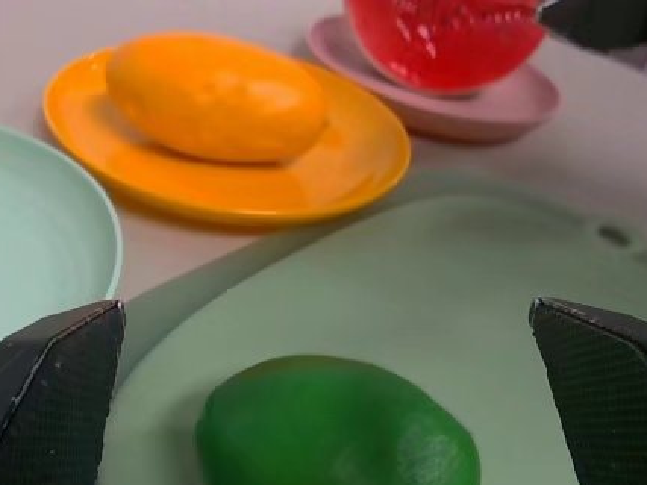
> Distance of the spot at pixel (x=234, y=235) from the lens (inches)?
10.4 inches
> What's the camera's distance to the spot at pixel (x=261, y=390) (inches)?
5.6 inches
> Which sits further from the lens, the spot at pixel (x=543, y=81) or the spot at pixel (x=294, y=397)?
the spot at pixel (x=543, y=81)
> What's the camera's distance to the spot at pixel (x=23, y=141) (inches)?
10.0 inches
